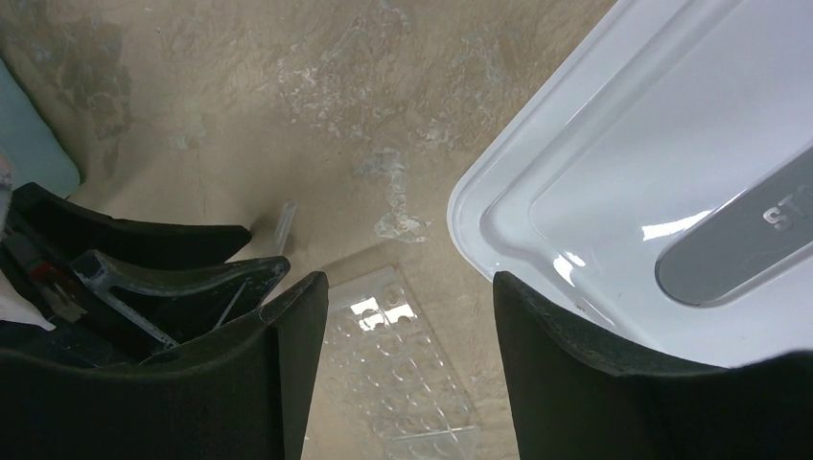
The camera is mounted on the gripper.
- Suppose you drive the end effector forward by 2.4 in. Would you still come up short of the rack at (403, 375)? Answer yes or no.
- No.
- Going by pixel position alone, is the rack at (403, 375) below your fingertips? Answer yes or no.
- Yes.
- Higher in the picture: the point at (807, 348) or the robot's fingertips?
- The robot's fingertips.
